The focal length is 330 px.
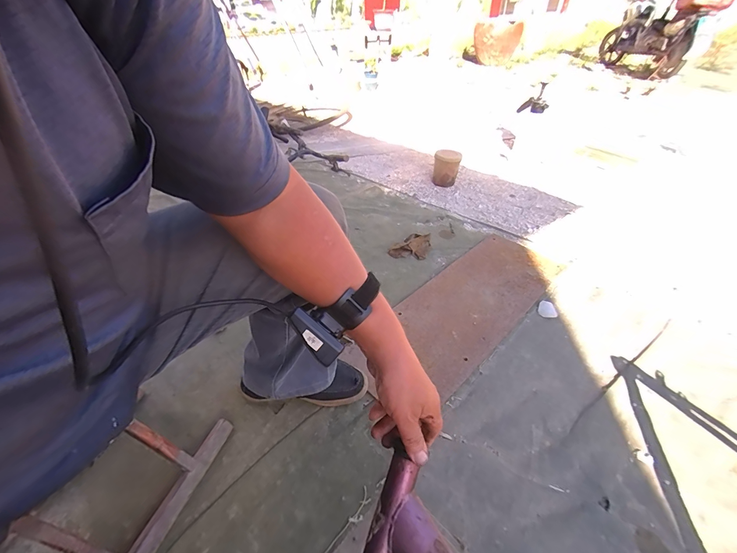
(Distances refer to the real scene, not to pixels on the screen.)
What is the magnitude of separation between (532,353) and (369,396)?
40.8 cm

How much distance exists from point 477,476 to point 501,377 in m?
0.228

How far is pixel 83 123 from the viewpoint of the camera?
0.158m

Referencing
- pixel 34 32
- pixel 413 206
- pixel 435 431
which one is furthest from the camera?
pixel 413 206

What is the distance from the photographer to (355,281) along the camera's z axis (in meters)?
0.350

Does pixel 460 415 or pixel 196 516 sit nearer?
pixel 196 516

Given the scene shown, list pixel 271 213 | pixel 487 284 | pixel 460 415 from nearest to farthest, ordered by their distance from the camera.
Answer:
pixel 271 213 < pixel 460 415 < pixel 487 284

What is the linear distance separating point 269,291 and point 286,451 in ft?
1.232

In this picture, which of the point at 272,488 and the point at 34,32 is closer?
the point at 34,32

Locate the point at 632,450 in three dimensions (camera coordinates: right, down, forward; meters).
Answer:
(0.496, 0.326, 0.616)

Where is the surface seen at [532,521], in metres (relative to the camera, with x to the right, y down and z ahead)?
(0.268, 0.400, 0.537)

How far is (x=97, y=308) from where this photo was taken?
209mm

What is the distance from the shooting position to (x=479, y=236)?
1.177 metres

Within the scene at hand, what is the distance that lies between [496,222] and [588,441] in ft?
2.737

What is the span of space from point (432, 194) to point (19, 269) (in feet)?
4.827

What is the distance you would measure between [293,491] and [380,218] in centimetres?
96.0

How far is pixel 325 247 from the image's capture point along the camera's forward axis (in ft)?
1.103

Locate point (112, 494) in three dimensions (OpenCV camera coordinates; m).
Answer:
(-0.448, 0.382, 0.574)

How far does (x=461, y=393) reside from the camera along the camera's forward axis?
71.0 centimetres

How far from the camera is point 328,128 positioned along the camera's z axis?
2.278 meters

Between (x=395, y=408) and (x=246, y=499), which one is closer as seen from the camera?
(x=395, y=408)

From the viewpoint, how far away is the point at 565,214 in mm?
1292

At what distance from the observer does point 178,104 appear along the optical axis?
0.659 feet
